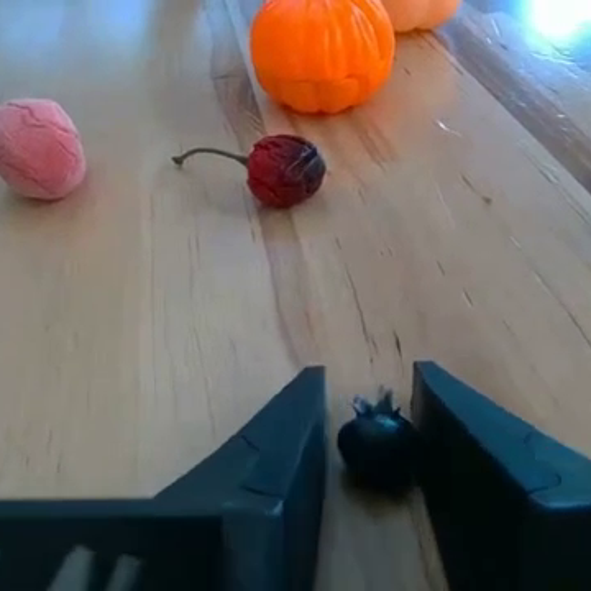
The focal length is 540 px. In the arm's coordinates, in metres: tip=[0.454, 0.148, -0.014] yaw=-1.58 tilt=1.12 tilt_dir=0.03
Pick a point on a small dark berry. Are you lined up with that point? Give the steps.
Small dark berry: pixel (373, 444)
Where the gripper would land, going straight down: (370, 398)
Offset right in the image ≈ 0.000 m
Offset up in the image ≈ -0.014 m
Image right, in the arm's axes = (cos(yaw), sin(yaw)) = (cos(-1.58), sin(-1.58)) = (-0.009, -1.000)
Image up, in the arm's axes = (-sin(yaw), cos(yaw)) = (1.000, -0.009)
Move = offset right × image right + offset up × image up = 0.000 × (-0.009, -1.000) + (-0.014) × (1.000, -0.009) = (-0.014, 0.000) m
Target = tip + move = (0.454, 0.148) + (-0.014, 0.000) = (0.440, 0.148) m
Distance to move = √((-0.014)² + 0.000²) = 0.014 m
Lined up (within 0.02 m)? 0.014 < 0.02, so yes
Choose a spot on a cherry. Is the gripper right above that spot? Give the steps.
Cherry: pixel (284, 169)
Where the gripper would land, going straight down: (370, 398)
Offset right in the image ≈ -0.020 m
Offset up in the image ≈ 0.073 m
Image right, in the arm's axes = (cos(yaw), sin(yaw)) = (cos(-1.58), sin(-1.58)) = (-0.009, -1.000)
Image up, in the arm's axes = (-sin(yaw), cos(yaw)) = (1.000, -0.009)
Move = offset right × image right + offset up × image up = -0.020 × (-0.009, -1.000) + 0.073 × (1.000, -0.009) = (0.073, 0.019) m
Target = tip + move = (0.454, 0.148) + (0.073, 0.019) = (0.527, 0.167) m
Distance to move = √(0.073² + 0.019²) = 0.075 m
Lined up (within 0.02 m)? 0.075 ≥ 0.02, so no
